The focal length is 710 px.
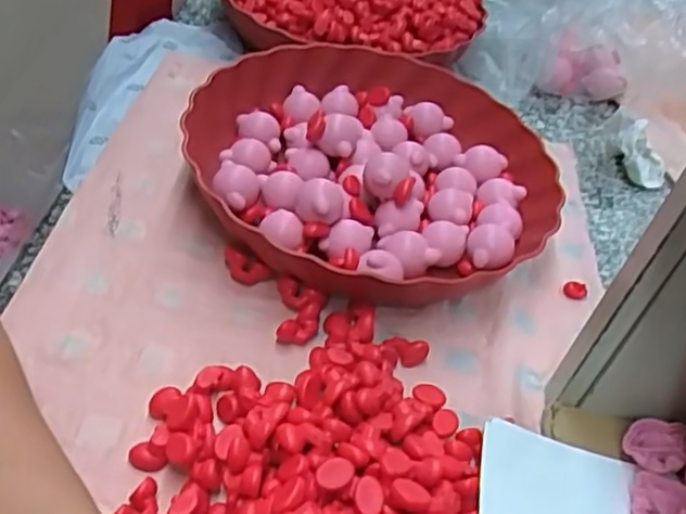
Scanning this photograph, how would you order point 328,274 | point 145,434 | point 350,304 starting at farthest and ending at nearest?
point 350,304 → point 328,274 → point 145,434

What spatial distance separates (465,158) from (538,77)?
5.90 inches

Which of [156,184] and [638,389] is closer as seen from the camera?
[638,389]

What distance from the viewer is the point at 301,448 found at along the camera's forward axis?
0.318m

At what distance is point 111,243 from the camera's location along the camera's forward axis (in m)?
0.424

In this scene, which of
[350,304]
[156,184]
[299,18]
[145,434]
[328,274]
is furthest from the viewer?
[299,18]

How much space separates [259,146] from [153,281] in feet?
0.412

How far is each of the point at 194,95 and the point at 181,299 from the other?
5.80 inches

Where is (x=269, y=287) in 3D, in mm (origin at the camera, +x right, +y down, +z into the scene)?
(-44, 18, 421)

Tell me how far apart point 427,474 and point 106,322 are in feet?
0.613

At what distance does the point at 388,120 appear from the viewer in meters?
0.519

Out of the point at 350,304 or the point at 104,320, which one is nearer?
the point at 104,320

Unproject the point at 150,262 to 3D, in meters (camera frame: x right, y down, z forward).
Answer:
(-0.114, 0.004, 0.418)

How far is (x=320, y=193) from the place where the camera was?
1.365 feet

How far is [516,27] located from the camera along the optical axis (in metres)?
0.629

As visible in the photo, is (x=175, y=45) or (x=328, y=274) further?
(x=175, y=45)

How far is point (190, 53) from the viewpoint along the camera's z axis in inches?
23.37

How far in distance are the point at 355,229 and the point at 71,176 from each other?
0.633 feet

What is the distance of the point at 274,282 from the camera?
0.422 metres

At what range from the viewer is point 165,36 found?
0.603 metres

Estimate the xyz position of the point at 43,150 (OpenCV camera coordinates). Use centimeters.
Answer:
(-50.6, -18.1, 119.4)

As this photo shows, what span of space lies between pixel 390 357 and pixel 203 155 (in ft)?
0.606

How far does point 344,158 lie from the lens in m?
0.475
